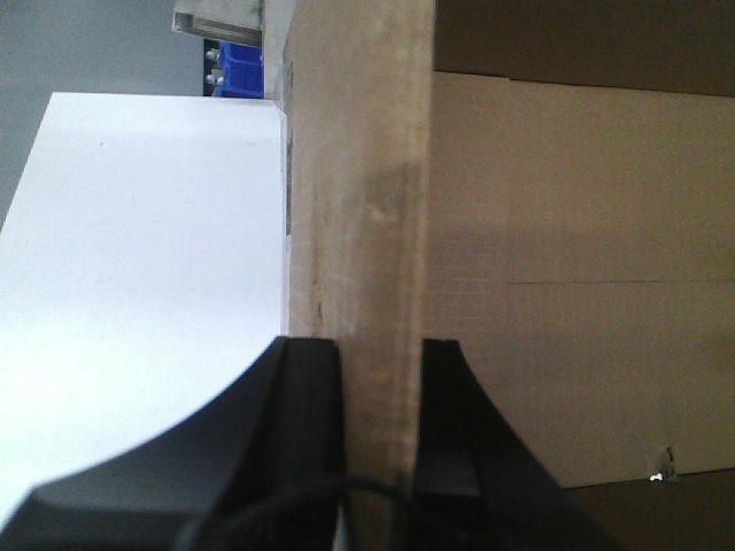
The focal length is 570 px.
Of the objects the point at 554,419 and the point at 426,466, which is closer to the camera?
the point at 426,466

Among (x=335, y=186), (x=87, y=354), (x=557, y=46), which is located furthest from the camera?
(x=87, y=354)

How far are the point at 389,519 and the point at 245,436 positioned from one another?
0.073 ft

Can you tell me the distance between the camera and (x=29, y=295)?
2.114 ft

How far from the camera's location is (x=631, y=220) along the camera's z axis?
14.85 inches

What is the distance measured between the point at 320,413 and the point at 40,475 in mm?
560

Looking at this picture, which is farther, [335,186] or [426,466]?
[335,186]

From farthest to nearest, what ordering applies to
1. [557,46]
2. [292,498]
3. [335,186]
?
[557,46] > [335,186] > [292,498]

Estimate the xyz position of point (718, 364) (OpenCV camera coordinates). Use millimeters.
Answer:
(244, 77, 385)

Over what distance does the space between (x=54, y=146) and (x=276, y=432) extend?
2.684 feet

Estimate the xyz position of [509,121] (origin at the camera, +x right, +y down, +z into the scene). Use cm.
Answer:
(9.6, -8.0, 35.6)

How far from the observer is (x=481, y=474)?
73mm

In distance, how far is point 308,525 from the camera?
84 millimetres

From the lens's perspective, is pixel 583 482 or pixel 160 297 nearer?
pixel 583 482

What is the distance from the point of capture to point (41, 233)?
695mm

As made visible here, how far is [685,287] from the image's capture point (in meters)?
0.385

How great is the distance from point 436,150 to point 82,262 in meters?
0.504

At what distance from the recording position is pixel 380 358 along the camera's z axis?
0.080 meters

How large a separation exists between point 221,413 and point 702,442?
392mm

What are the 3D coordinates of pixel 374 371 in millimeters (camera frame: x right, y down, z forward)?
(3, 18, 82)

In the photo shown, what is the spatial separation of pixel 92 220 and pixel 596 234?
596mm

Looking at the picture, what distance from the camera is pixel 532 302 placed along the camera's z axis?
1.173 ft

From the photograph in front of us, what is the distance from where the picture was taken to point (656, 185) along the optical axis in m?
0.384
